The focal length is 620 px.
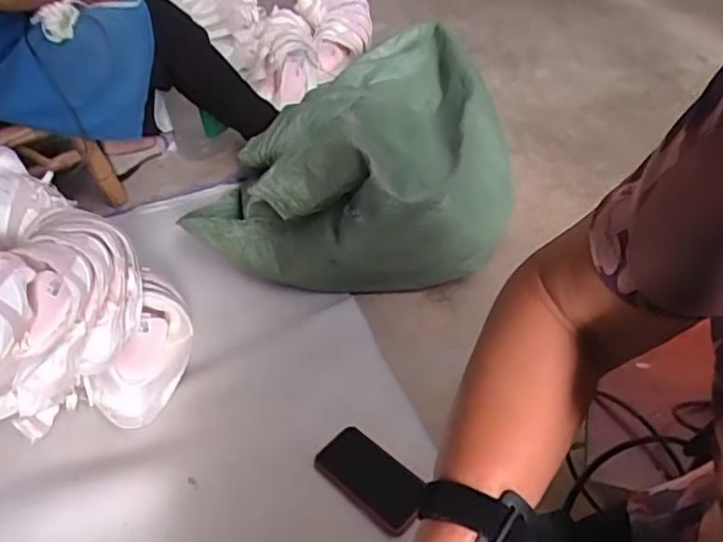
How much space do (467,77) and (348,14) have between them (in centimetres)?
101.9

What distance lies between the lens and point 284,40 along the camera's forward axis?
2.101m

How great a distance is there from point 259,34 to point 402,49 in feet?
2.426

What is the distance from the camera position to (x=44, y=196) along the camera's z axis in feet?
3.567

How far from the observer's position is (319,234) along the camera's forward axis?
3.932 ft

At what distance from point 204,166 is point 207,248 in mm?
541

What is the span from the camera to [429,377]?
102.4 cm

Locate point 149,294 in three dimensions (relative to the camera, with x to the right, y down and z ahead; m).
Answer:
(-0.371, 0.042, 1.093)

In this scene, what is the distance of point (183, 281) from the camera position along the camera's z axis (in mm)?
1183

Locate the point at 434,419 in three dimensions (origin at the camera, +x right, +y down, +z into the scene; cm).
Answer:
(11.2, 22.8, 95.8)

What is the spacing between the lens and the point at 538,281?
356mm

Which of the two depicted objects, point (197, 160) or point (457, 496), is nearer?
point (457, 496)

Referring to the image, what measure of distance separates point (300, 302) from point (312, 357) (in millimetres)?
144

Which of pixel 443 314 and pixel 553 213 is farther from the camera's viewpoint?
pixel 553 213

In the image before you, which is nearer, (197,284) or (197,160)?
(197,284)

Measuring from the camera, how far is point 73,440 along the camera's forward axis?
3.199 feet

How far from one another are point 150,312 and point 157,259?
177 millimetres

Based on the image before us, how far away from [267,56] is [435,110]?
35.47 inches

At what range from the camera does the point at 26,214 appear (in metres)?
1.053

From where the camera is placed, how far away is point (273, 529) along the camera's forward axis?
85.8cm

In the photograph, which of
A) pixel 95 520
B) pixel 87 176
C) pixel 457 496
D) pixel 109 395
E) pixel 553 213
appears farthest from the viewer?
pixel 87 176

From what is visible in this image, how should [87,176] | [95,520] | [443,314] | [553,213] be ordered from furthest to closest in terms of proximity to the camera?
[87,176], [553,213], [443,314], [95,520]

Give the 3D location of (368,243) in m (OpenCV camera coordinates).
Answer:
(0.012, -0.046, 1.052)
